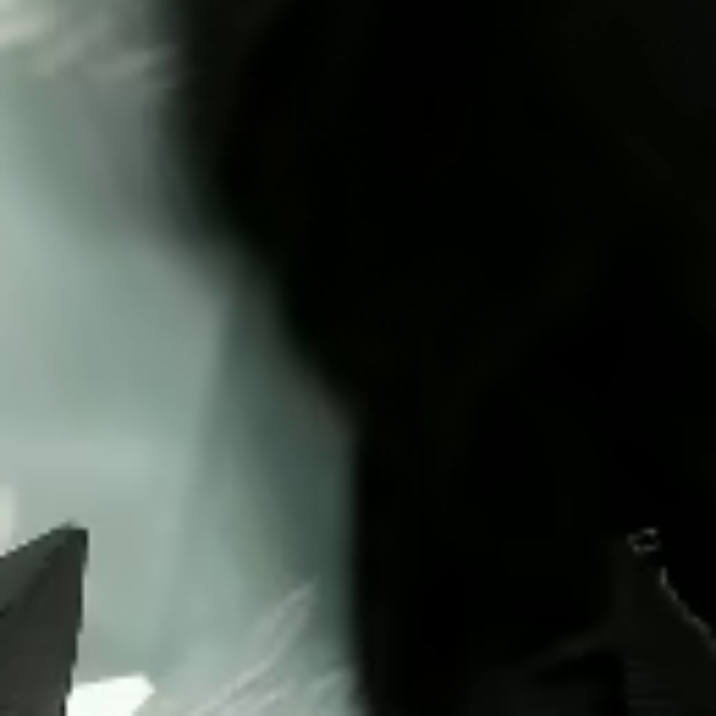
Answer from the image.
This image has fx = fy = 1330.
Estimate the distance that separates the spot at [184, 311] and the spot at [68, 206]. (Unit: centimetres) Digits only.
3.2

Compute the depth of the spot at [162, 8] in camera coordinates. (Unit: centimetres) Digits only.
20.6

How distant is the spot at [19, 322] from the spot at [261, 514], in centimetres? Digits only.
7.3

